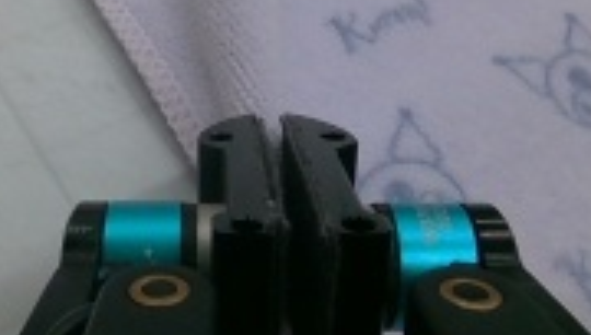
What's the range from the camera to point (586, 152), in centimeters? 14.9 cm
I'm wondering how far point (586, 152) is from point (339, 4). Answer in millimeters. 58 mm
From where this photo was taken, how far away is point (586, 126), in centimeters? 15.6 cm
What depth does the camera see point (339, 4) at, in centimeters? 15.5 cm
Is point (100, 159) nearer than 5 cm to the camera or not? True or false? False
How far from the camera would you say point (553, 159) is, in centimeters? 14.4 cm
